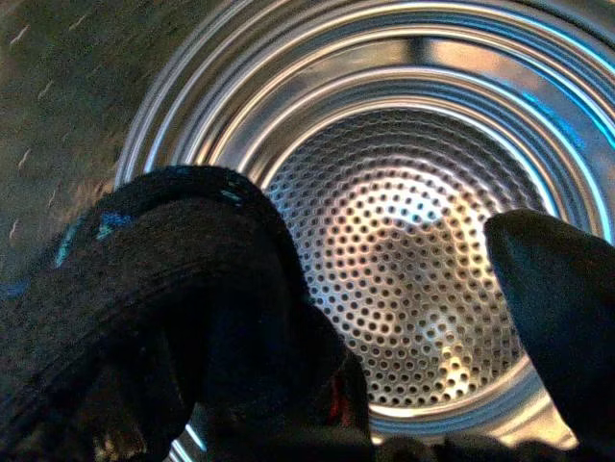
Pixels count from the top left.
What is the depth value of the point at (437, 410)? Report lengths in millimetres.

381

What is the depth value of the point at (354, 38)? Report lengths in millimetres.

384

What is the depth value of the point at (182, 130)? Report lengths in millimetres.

398

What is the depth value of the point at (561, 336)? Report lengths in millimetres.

80

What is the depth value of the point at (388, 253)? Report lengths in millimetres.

414

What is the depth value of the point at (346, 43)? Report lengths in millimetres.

388

